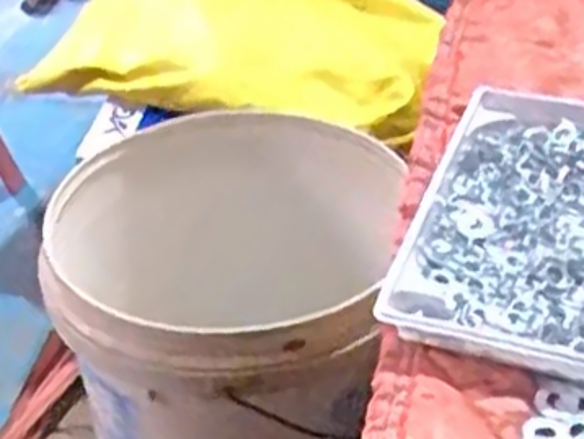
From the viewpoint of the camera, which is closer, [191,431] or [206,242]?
[191,431]

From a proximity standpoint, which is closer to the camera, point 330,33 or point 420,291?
point 420,291

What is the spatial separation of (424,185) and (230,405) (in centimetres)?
22.3

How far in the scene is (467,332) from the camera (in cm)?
51.9

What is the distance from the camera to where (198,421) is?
0.768 meters

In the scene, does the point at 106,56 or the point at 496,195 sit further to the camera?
the point at 106,56

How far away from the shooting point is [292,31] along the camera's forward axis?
1036 mm

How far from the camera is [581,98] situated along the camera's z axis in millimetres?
659

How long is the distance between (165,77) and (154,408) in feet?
1.332

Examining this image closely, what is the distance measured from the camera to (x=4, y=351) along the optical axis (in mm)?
1256

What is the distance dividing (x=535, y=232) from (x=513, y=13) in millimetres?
229

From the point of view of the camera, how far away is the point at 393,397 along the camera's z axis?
0.513 metres

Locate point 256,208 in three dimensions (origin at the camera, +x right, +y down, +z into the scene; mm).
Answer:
(-33, -11, 958)

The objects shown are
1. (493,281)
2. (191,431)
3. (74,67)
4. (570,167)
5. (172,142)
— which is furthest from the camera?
(74,67)

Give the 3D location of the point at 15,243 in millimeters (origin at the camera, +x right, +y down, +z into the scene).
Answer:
(-355, 31, 1303)

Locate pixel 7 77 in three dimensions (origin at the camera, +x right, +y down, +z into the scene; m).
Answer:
(-0.436, -0.217, 1.543)

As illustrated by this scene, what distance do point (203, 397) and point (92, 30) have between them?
20.63 inches

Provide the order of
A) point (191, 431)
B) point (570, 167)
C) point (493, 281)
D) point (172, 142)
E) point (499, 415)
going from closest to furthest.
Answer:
point (499, 415), point (493, 281), point (570, 167), point (191, 431), point (172, 142)

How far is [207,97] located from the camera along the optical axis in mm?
1013

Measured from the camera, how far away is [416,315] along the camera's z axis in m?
0.522

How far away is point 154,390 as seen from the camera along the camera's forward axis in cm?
74.7

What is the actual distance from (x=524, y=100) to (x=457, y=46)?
0.099m

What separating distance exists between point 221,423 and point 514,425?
0.309m
